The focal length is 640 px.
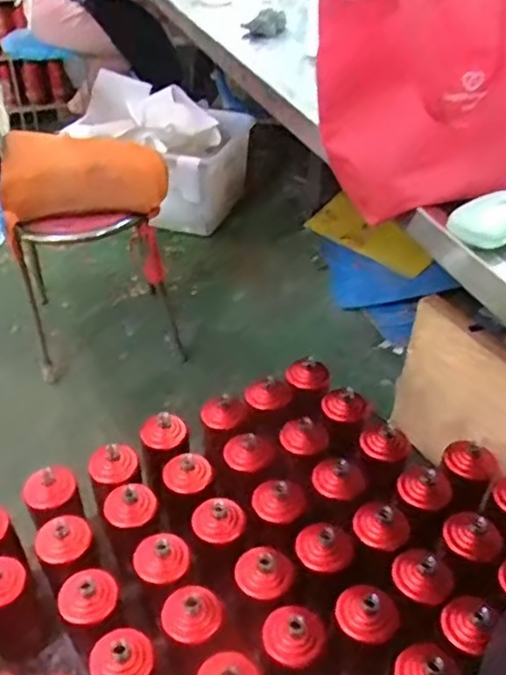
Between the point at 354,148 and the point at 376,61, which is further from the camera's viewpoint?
the point at 354,148

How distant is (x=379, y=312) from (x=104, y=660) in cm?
133.8

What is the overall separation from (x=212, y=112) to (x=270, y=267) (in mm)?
590

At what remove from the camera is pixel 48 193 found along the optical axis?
4.583 feet

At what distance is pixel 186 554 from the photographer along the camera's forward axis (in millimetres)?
901

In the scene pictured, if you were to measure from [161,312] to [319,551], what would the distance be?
1.285 meters

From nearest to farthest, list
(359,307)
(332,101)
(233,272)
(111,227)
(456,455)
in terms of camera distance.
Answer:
(332,101) < (456,455) < (111,227) < (359,307) < (233,272)

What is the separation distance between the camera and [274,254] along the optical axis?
217.8 cm

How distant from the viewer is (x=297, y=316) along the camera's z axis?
6.941 feet

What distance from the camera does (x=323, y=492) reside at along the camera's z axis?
101.9 centimetres

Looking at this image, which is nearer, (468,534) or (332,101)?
(332,101)

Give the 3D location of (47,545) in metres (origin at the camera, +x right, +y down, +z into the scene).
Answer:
(-0.303, 0.308, 0.908)

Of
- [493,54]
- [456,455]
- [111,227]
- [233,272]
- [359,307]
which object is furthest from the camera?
[233,272]

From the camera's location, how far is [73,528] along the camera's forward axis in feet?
2.979

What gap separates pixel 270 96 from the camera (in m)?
1.188

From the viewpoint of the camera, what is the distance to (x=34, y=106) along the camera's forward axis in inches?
105.11

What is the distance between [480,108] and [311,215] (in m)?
1.409

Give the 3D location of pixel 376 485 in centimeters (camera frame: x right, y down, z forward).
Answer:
(21.7, 26.0, 110.4)

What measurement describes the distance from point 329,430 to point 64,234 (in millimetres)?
735

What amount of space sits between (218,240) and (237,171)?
0.241 m

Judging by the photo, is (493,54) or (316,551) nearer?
(493,54)

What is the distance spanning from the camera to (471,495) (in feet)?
3.419

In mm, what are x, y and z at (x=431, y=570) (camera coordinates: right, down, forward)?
(251, 329, 882)
